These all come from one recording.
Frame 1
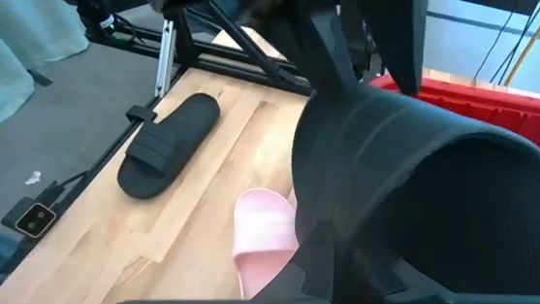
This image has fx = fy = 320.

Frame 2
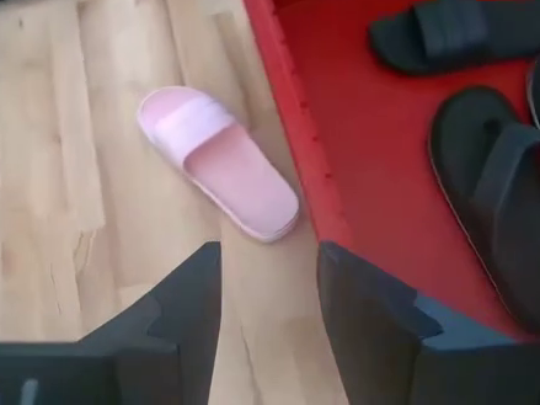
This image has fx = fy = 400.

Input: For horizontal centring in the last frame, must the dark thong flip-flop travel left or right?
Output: left
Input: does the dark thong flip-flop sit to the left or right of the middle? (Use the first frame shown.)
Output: left
